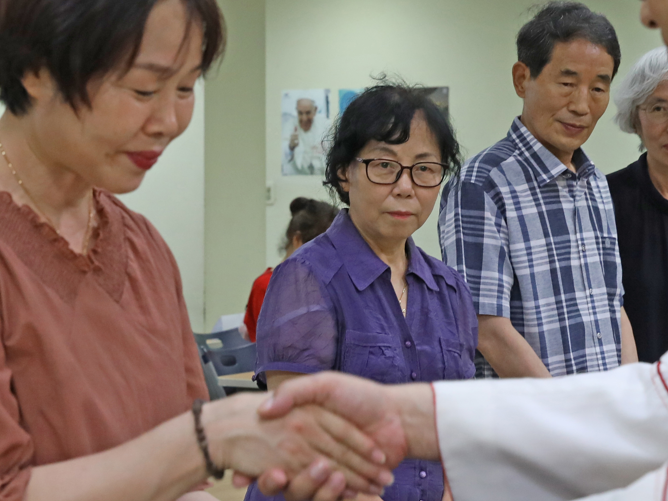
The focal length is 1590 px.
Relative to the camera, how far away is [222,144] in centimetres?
1009

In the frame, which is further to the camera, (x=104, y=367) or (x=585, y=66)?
(x=585, y=66)

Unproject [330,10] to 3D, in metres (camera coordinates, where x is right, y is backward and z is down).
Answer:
(-0.02, -12.88, -1.93)

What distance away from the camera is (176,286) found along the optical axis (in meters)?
1.91

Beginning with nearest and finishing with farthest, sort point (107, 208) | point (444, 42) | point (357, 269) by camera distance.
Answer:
point (107, 208) → point (357, 269) → point (444, 42)

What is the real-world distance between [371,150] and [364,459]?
1597 millimetres

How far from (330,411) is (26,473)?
0.33 metres

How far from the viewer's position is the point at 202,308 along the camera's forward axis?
10.0 meters

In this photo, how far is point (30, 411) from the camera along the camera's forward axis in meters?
1.60

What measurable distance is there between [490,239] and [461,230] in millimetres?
73

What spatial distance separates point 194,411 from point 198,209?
833cm

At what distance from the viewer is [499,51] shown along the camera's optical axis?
12288 mm

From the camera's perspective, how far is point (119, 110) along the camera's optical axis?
5.37ft

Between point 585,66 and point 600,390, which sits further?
point 585,66

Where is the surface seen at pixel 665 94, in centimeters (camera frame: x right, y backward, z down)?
(87, -415, -41)

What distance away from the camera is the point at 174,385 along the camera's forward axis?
1800 mm

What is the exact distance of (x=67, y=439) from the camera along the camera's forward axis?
1.61m

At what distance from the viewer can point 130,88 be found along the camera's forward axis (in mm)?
1637

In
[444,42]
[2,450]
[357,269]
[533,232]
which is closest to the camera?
[2,450]

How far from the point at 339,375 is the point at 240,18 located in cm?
867

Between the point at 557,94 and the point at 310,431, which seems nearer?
the point at 310,431

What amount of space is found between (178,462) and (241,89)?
8.75m

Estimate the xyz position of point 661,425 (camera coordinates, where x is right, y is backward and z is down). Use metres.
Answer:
(0.33, -1.56, 0.17)
